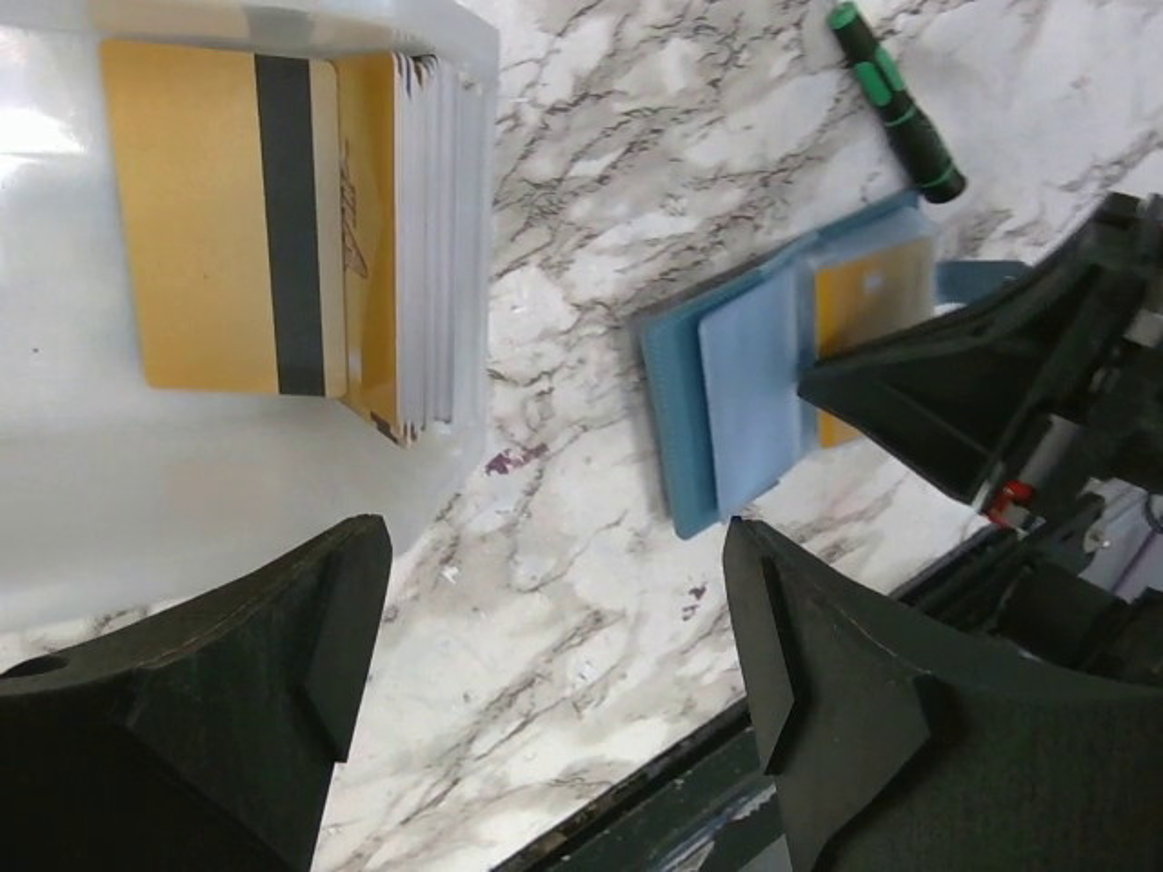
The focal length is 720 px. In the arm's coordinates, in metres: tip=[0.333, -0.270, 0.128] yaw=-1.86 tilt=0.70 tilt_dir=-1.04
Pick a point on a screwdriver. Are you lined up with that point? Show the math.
Screwdriver: at (914, 140)
Spot straight below the gripper: (458, 447)
Offset right in the picture ~ 0.214 m
Offset up in the picture ~ 0.081 m
Picture right, in the arm's axes = (cos(yaw), sin(yaw)) = (cos(-1.86), sin(-1.86)) = (-0.285, -0.958)
Picture up, in the arm's axes = (-sin(yaw), cos(yaw)) = (0.958, -0.285)
Move = offset right * picture right + offset up * picture up = 0.214 * (-0.285, -0.958) + 0.081 * (0.958, -0.285) = (0.017, -0.228) m
Target = tip + move = (0.333, -0.270) + (0.017, -0.228) = (0.350, -0.498) m
Length of the move = sqrt(0.017**2 + (-0.228)**2) = 0.229 m
Lined up (within 0.02 m)? 0.229 >= 0.02, so no
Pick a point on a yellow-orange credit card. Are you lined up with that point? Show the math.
Yellow-orange credit card: at (224, 135)
Spot straight below the gripper: (458, 447)
Offset right in the picture ~ -0.043 m
Offset up in the picture ~ 0.080 m
Picture right, in the arm's axes = (cos(yaw), sin(yaw)) = (cos(-1.86), sin(-1.86)) = (-0.285, -0.958)
Picture up, in the arm's axes = (-sin(yaw), cos(yaw)) = (0.958, -0.285)
Move = offset right * picture right + offset up * picture up = -0.043 * (-0.285, -0.958) + 0.080 * (0.958, -0.285) = (0.089, 0.018) m
Target = tip + move = (0.333, -0.270) + (0.089, 0.018) = (0.422, -0.252) m
Length of the move = sqrt(0.089**2 + 0.018**2) = 0.091 m
Lined up (within 0.02 m)? 0.091 >= 0.02, so no
